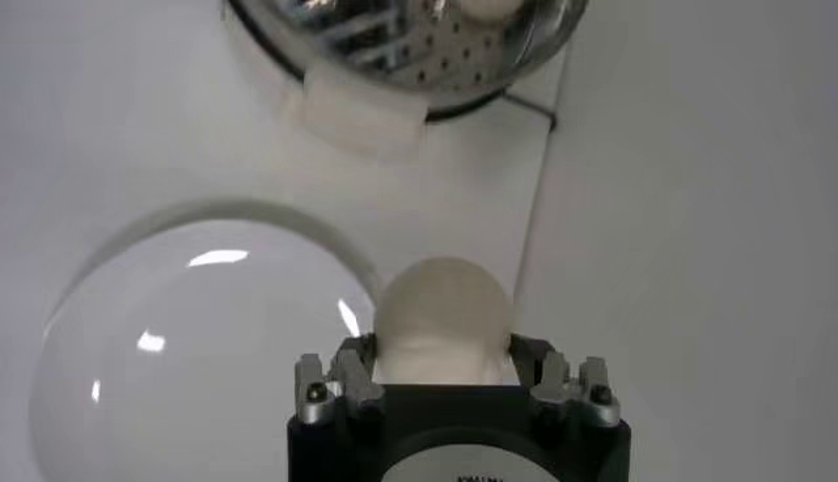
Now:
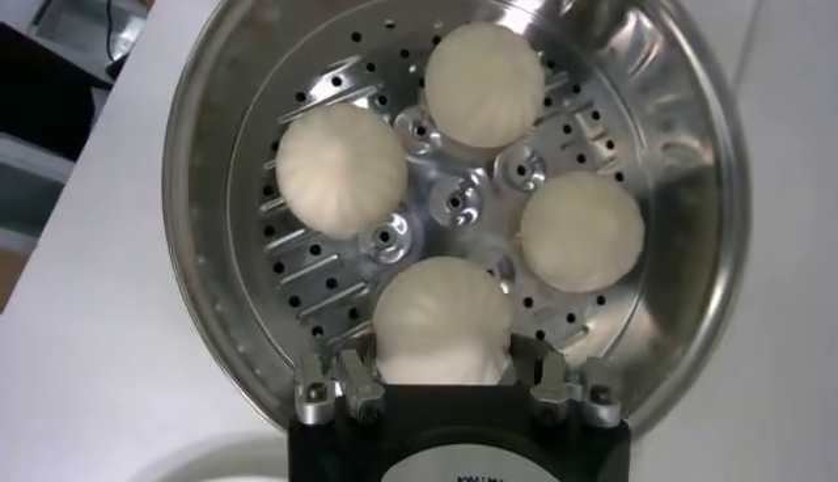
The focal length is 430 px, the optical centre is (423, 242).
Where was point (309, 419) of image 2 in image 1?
on the gripper
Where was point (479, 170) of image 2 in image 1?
out of view
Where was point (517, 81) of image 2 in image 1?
out of view
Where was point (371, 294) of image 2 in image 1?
[335, 9]
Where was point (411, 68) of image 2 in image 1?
out of view
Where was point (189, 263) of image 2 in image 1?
out of view
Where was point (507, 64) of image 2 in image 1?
out of view
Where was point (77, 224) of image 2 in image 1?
out of view
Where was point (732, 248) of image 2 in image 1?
out of view
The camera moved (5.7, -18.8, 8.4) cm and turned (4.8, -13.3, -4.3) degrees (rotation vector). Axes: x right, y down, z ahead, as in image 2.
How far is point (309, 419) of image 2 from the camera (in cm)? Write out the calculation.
In image 1: it moves with the camera, so can't triangulate
Depth by eye ≈ 14.1 cm
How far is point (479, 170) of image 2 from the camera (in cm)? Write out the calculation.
In image 1: out of view, so can't triangulate
Depth by eye ≈ 28.7 cm
